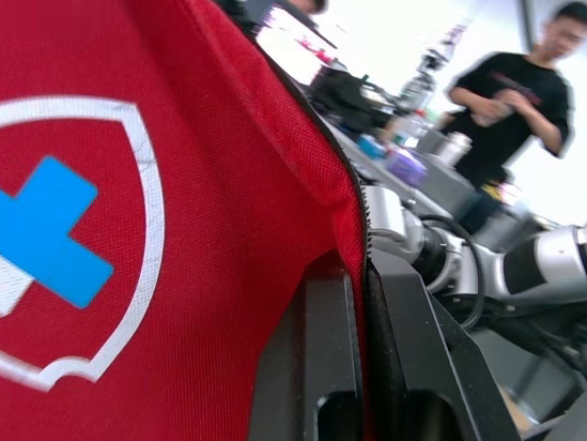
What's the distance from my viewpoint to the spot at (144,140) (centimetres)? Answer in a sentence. The estimated depth of the spot at (144,140) from the camera is 11.0cm.
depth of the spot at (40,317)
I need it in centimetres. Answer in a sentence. Along the camera's viewing axis, the spot at (40,317) is 12.7cm out.
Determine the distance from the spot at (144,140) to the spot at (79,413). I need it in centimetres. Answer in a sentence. The straight-line distance between the spot at (144,140) and the spot at (79,413) is 8.7cm.
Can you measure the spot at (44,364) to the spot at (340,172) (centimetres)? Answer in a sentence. From the spot at (44,364) to the spot at (340,172) it is 11.0cm.
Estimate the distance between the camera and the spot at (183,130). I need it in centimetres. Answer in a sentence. From where the picture was taken, the spot at (183,130) is about 10.7cm away.
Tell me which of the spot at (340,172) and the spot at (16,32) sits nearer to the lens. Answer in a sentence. Of the two, the spot at (340,172) and the spot at (16,32), the one nearest the camera is the spot at (340,172).
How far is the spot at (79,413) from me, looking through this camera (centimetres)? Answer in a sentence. Seen from the camera, the spot at (79,413) lies at a depth of 13.1cm.
